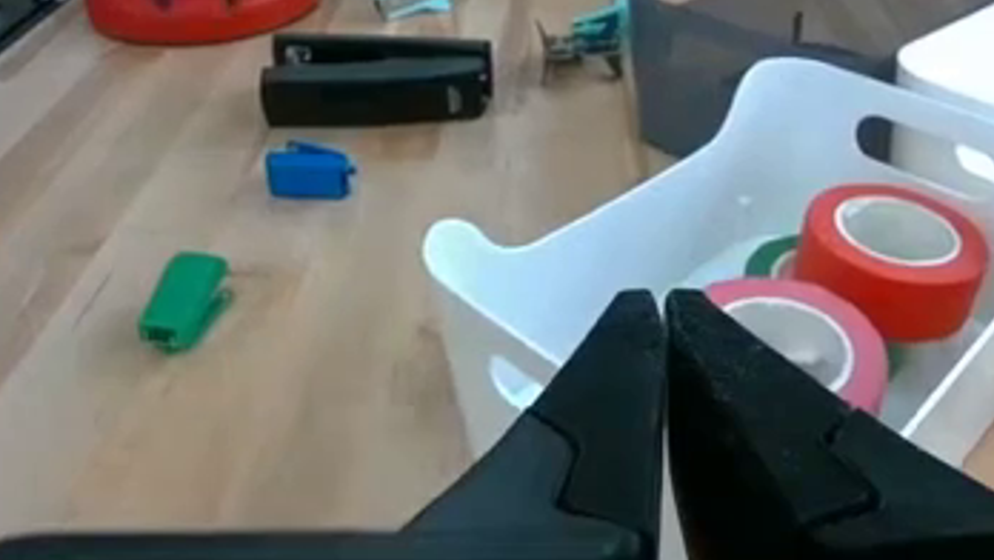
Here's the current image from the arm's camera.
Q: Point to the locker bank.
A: I can't spot any locker bank.
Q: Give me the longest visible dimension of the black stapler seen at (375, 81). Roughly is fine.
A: It comes to about 12cm.
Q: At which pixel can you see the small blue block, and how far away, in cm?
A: (307, 170), 42cm
